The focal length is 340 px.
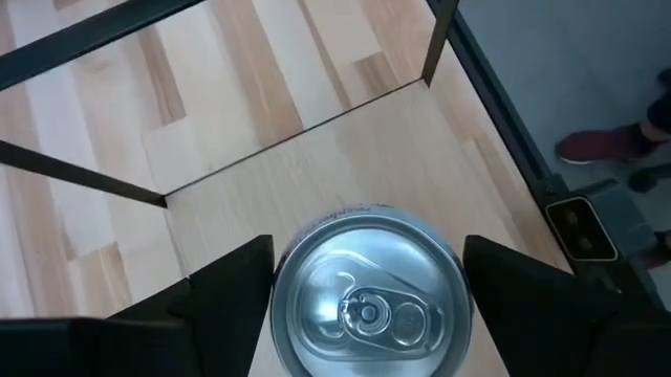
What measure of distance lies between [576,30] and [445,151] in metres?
1.34

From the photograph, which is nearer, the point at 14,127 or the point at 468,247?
the point at 468,247

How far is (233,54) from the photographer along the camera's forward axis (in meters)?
0.31

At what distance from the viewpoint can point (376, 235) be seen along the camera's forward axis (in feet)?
0.33

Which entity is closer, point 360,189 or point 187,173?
point 360,189

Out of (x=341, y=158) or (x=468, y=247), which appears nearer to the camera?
(x=468, y=247)

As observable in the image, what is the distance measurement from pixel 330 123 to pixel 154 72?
0.20m

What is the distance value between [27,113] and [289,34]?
0.27 m

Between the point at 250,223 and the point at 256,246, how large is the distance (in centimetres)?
14.4

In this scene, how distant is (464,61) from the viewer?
0.29 m

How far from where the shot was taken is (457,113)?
0.915 ft

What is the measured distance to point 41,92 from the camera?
12.96 inches

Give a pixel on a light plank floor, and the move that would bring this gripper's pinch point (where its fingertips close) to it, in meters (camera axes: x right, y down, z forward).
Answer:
(346, 157), offset (-0.005, -0.044, 0.130)

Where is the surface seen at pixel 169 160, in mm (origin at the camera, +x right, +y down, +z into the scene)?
(-150, -29, 299)

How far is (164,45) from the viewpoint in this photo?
326mm

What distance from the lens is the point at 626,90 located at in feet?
3.67

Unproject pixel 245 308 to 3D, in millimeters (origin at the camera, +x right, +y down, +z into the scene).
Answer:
(-22, 28, 82)

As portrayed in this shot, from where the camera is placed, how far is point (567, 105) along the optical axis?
44.37 inches
